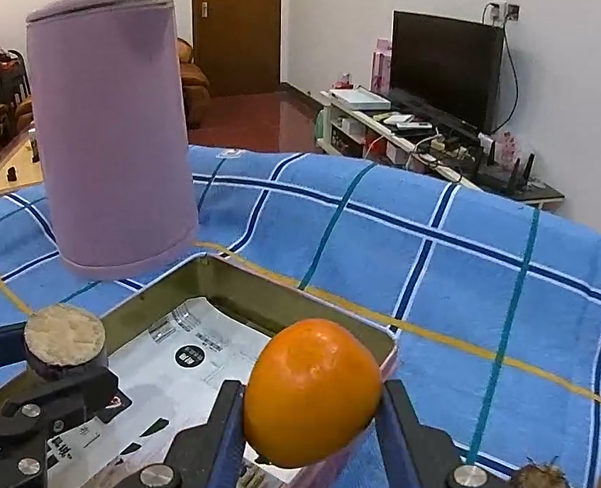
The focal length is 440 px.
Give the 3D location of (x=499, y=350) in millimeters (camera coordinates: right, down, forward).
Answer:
(134, 69, 265)

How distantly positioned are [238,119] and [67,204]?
3329mm

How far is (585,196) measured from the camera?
1.263 m

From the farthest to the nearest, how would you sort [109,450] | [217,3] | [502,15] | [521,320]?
1. [217,3]
2. [502,15]
3. [521,320]
4. [109,450]

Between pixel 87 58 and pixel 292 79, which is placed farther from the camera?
pixel 292 79

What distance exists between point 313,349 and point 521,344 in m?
0.223

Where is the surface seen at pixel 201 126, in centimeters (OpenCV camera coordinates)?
(-78.3, -94.2, 333.1)

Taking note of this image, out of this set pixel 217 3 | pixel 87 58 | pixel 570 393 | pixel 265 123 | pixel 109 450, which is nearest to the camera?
pixel 109 450

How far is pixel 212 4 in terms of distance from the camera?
3685mm

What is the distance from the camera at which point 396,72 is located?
2070mm

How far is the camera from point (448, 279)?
0.306 m

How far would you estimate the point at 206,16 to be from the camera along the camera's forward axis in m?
3.728

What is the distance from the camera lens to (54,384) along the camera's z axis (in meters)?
0.139

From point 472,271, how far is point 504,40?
150.5cm

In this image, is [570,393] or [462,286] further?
[462,286]

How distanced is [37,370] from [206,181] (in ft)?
1.037

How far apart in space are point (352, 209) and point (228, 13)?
414.9 centimetres

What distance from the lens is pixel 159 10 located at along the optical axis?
0.260m

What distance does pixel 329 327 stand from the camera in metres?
0.111

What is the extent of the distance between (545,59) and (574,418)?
5.062 ft

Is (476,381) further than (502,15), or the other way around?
(502,15)

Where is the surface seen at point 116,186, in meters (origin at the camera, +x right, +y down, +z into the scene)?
(-0.138, -0.045, 0.307)

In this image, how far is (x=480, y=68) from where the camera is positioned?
150.9 cm
